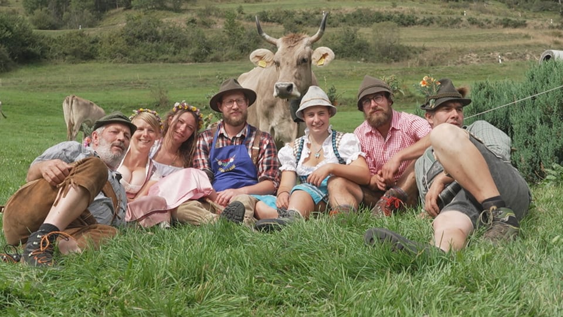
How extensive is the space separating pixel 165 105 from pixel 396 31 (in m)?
41.8

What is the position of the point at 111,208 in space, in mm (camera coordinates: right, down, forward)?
(-1448, 423, 4457)

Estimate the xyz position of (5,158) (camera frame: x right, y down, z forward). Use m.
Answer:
(-7.05, -0.01, 13.34)

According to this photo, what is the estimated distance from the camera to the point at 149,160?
219 inches

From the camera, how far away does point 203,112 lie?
32.3 metres

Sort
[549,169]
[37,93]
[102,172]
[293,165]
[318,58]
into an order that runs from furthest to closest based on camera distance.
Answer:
[37,93] > [318,58] > [549,169] > [293,165] > [102,172]

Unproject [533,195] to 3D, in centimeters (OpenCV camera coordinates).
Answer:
(286, 42, 593)

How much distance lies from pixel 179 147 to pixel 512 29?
7977cm

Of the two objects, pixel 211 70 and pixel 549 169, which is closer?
pixel 549 169

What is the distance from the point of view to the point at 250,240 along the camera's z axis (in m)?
4.05

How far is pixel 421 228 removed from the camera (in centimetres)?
408

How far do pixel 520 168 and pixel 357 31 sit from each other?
216ft

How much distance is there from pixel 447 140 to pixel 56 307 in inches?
116

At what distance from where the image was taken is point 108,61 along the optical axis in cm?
6047

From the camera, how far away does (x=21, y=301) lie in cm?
307

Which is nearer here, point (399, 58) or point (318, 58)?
point (318, 58)

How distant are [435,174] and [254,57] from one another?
5.08 m

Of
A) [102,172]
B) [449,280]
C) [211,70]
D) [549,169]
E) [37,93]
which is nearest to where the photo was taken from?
[449,280]

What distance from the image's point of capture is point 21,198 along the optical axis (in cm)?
405

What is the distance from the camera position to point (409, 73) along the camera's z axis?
46906 millimetres

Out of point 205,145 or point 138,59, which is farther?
point 138,59

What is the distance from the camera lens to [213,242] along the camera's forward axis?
389cm

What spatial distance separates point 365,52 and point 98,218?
197ft
